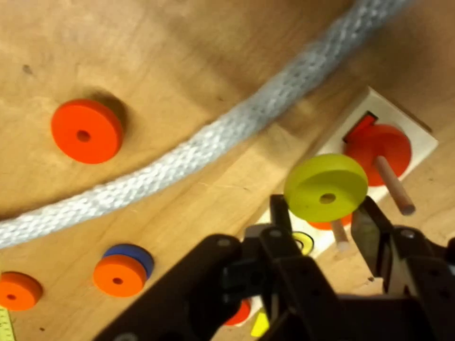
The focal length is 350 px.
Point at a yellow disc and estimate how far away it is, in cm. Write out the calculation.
Location: (326, 177)
Edge pixels: (286, 201), (365, 175)
Size in pixels = sqrt((365 - 286)**2 + (201 - 175)**2) = 83 px
Physical size ~ 3.6 cm
Distance = focal length * physical size / size in pixels = 350 * 3.6 / 83 = 15.2 cm
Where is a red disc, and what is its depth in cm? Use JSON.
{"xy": [395, 146], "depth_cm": 19.1}
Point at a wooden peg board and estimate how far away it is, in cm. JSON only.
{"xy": [376, 104], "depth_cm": 19.1}
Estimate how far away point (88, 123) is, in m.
0.183
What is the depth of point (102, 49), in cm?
18.2
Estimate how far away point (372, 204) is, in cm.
15.4
